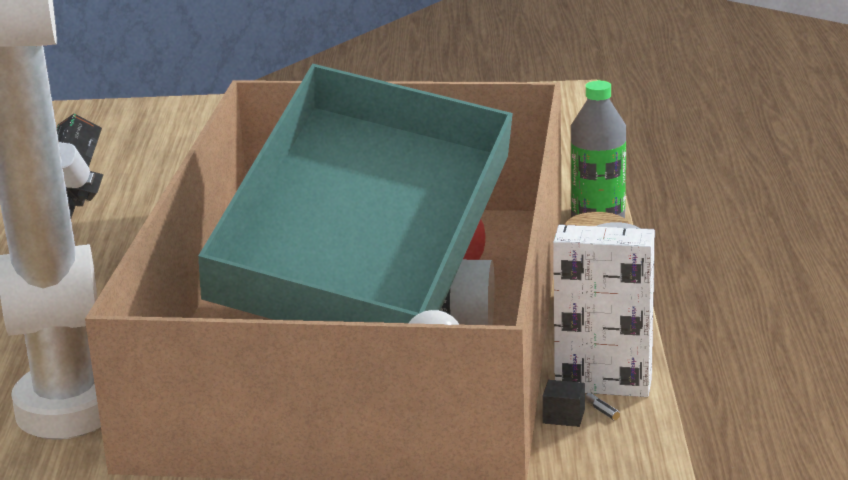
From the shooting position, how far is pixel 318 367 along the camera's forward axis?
5.127ft

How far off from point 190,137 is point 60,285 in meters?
0.76

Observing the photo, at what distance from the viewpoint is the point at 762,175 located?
4217 millimetres

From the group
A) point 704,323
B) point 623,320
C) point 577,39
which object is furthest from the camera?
point 577,39

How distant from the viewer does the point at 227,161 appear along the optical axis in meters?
2.06

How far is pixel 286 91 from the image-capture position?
2094 millimetres

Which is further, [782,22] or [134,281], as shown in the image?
[782,22]

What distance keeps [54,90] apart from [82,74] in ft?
0.31

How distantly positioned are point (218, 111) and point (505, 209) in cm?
37.7

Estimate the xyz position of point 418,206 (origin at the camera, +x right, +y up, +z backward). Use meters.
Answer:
(-0.006, 0.036, -1.842)

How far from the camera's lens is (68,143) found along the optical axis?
6.270ft

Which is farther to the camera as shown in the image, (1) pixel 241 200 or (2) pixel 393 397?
(1) pixel 241 200

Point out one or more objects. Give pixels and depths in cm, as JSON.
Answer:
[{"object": "bottle", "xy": [598, 154], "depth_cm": 203.3}, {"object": "block", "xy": [563, 403], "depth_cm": 167.7}]

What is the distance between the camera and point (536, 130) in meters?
2.08

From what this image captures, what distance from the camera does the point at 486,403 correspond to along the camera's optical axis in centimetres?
155.7

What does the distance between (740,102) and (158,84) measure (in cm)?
157.6

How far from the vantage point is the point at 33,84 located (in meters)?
1.53

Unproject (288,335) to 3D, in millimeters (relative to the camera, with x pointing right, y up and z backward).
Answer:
(-122, -86, -1552)
